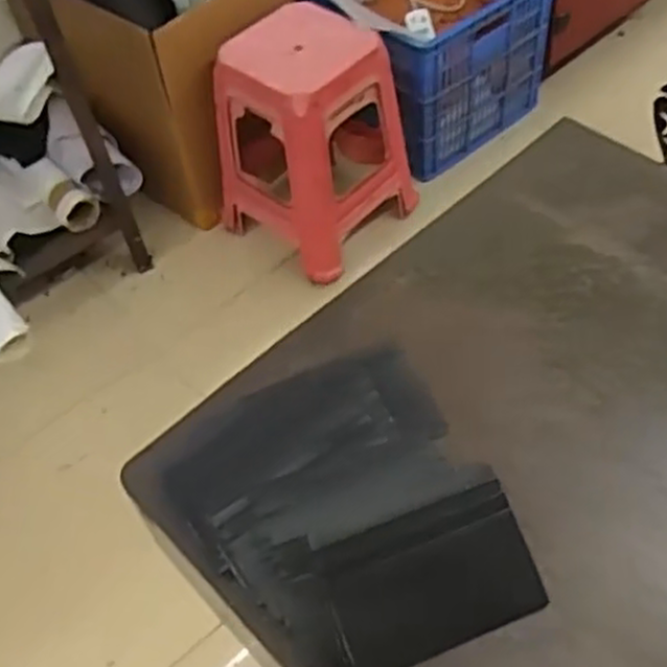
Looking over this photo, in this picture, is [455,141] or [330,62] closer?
[330,62]

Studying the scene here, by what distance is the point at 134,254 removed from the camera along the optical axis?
1.897m

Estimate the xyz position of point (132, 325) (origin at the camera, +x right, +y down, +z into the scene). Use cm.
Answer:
(-48.6, -1.9, 195.5)

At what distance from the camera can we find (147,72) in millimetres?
1665

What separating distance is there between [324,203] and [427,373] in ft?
4.248

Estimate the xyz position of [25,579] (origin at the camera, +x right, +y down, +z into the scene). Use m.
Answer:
(-0.575, 0.460, 1.516)

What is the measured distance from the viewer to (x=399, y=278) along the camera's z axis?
1.730ft

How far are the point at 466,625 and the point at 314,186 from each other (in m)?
1.383

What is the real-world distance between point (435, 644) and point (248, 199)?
5.293ft

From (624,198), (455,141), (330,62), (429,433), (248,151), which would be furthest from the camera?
(455,141)

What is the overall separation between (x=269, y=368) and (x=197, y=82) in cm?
136.6

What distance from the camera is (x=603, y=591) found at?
0.396m

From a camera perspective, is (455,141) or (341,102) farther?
(455,141)

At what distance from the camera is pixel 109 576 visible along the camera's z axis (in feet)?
4.850

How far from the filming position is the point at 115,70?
1672 millimetres

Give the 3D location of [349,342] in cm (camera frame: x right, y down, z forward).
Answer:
(1.0, 0.6, 50.1)

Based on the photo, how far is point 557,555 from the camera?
40.9 cm

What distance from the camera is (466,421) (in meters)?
0.461

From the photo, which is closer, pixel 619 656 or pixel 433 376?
pixel 619 656

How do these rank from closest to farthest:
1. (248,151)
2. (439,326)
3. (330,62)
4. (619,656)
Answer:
(619,656), (439,326), (330,62), (248,151)

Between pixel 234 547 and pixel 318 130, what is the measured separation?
4.253ft

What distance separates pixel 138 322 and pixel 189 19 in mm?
717

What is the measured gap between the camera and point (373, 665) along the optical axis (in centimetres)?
38.8
